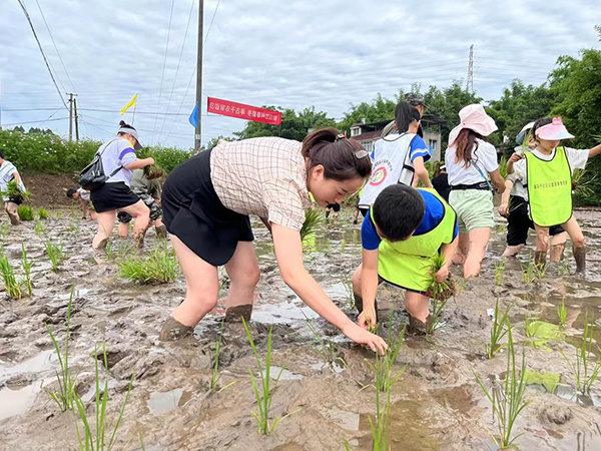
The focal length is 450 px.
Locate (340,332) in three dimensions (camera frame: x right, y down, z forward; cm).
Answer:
(25, 67, 281)

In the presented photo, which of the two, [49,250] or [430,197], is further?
[49,250]

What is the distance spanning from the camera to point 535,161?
4391 millimetres

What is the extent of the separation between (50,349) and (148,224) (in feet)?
11.6

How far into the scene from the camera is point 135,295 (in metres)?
3.69

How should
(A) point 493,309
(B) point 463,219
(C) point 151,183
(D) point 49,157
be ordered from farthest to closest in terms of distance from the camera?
(D) point 49,157 → (C) point 151,183 → (B) point 463,219 → (A) point 493,309

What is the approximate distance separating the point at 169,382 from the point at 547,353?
1.97m

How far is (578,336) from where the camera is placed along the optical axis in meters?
2.71

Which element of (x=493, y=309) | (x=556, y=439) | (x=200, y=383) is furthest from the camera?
(x=493, y=309)

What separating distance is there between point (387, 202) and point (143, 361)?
1421mm

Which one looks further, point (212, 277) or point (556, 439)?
point (212, 277)

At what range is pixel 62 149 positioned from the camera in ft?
57.8

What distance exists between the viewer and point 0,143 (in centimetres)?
1622

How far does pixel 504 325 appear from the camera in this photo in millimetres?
2910

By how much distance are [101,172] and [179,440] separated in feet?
14.3

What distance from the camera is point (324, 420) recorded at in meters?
1.75

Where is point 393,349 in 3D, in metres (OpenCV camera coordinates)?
(0.50, 0.66, 2.41)

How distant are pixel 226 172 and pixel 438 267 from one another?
134 cm

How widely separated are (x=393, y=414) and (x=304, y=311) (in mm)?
1573

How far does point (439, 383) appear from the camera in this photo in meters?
2.11

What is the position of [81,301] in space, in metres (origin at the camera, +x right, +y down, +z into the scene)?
(-1.67, 0.58, 3.41)

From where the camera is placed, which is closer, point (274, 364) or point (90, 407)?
point (90, 407)

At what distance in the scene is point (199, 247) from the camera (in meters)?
2.48
